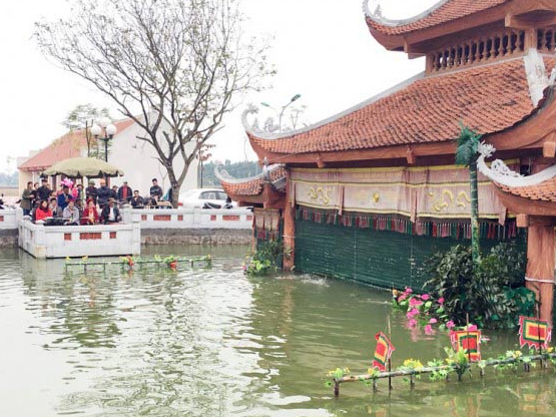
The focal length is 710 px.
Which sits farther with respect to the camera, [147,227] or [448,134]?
[147,227]

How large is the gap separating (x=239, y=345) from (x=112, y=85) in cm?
2225

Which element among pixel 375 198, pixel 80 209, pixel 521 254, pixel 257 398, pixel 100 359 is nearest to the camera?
pixel 257 398

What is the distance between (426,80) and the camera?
15926mm

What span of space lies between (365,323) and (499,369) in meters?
3.29

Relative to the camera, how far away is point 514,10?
43.1ft

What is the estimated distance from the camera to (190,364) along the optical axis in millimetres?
9205

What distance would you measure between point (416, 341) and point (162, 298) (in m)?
5.66

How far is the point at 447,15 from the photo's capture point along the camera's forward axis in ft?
50.2

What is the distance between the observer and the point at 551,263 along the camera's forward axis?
10.4 m

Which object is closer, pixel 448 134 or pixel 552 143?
pixel 552 143

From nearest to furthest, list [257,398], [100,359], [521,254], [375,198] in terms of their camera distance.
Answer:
[257,398], [100,359], [521,254], [375,198]

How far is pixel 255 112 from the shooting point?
17.8 meters

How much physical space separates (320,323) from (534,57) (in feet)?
18.7

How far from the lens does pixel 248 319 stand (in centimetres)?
1221

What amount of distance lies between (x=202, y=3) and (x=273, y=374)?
2320 cm

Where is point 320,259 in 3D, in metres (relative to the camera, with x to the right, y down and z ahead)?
(1.00, 1.22, 17.04)

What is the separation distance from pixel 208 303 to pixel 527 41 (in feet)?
25.6

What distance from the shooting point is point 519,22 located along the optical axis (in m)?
13.5

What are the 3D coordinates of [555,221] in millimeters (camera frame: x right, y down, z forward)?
(3946, 185, 10391)

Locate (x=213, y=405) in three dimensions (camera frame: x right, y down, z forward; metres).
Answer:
(-0.69, 2.13, 7.56)

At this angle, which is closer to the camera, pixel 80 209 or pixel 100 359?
pixel 100 359

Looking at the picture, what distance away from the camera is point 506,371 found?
885 centimetres
